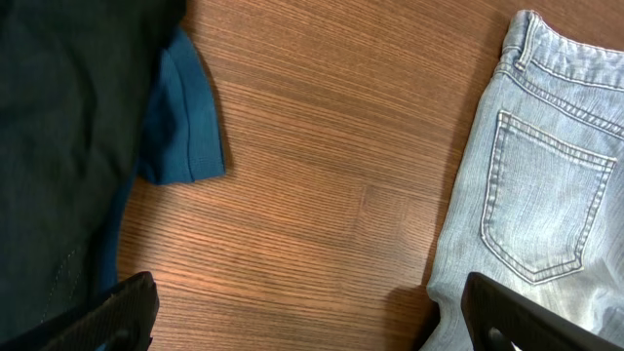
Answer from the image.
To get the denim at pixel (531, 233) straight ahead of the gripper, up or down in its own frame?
down

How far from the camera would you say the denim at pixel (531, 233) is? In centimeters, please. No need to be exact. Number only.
28

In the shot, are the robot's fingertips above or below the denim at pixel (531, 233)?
below

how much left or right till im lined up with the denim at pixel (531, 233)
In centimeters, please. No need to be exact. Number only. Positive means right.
+20

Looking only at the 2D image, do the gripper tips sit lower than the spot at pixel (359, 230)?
yes

